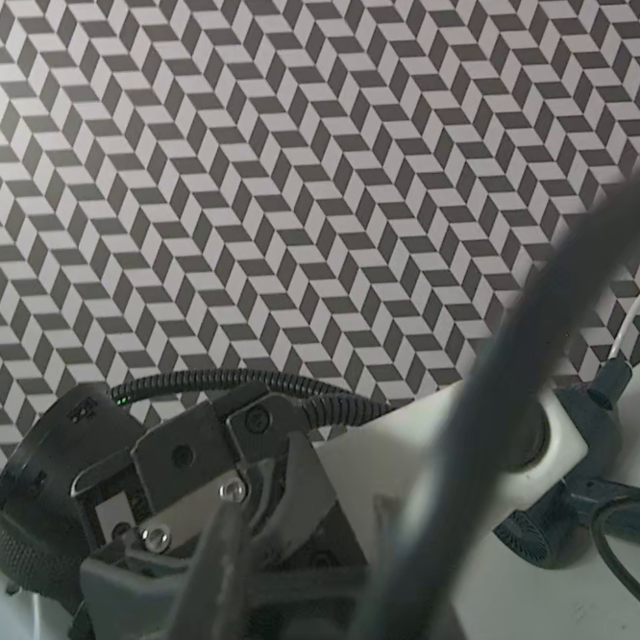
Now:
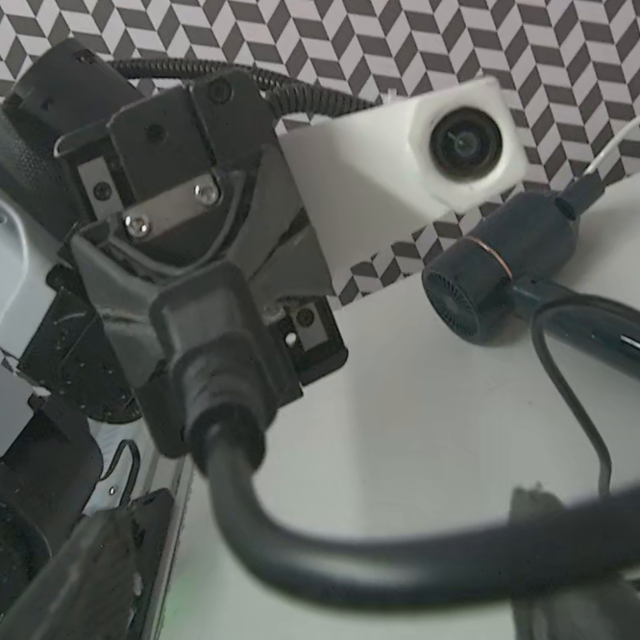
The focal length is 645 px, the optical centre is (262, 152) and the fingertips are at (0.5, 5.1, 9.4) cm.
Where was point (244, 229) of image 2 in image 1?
[275, 517]
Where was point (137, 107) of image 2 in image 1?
[164, 426]
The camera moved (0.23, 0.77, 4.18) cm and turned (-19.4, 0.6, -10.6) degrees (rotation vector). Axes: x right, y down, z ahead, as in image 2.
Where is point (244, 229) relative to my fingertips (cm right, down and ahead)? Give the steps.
Same point in image 1: (275, 517)
Lens distortion: small, but non-square pixels can throw off triangulation
Depth by eye ≈ 18.7 cm
Right of the camera = (x − centre x) × depth ÷ focal length = (244 − 262) × 18.7 ÷ 645 = -0.5 cm
Down from the camera = (y − centre y) × depth ÷ focal length = (229 − 152) × 18.7 ÷ 645 = 2.2 cm
Offset = (right, down, depth) − fingertips = (-0.5, 2.2, 18.7) − (0.5, 5.1, 9.4) = (-1.0, -2.9, 9.3) cm
Would the fingertips close on that exact spot? no
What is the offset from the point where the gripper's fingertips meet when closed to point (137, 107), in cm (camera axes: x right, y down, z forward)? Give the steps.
Same point in image 1: (164, 426)
Lens distortion: small, but non-square pixels can throw off triangulation
Depth by eye ≈ 20.0 cm
Right of the camera = (x − centre x) × depth ÷ focal length = (137 − 262) × 20.0 ÷ 645 = -3.9 cm
Down from the camera = (y − centre y) × depth ÷ focal length = (107 − 152) × 20.0 ÷ 645 = -1.4 cm
Offset = (right, down, depth) − fingertips = (-3.9, -1.4, 20.0) − (0.5, 5.1, 9.4) = (-4.4, -6.5, 10.6) cm
Would the fingertips close on that exact spot? no
